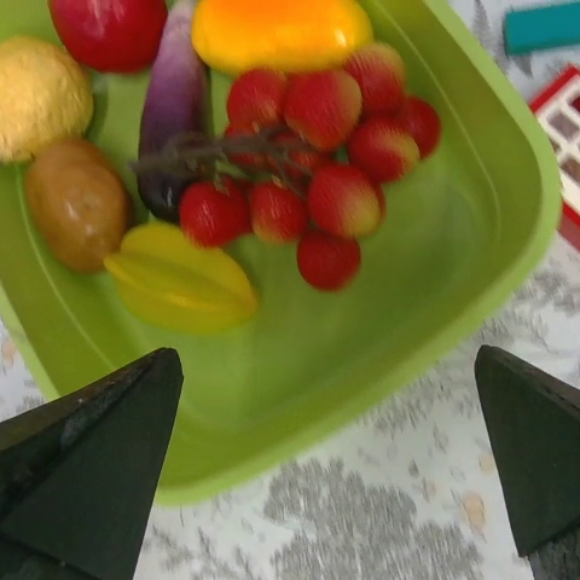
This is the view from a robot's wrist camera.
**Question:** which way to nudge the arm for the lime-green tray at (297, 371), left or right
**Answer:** left

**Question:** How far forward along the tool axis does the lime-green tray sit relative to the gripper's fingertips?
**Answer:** 8.9 cm

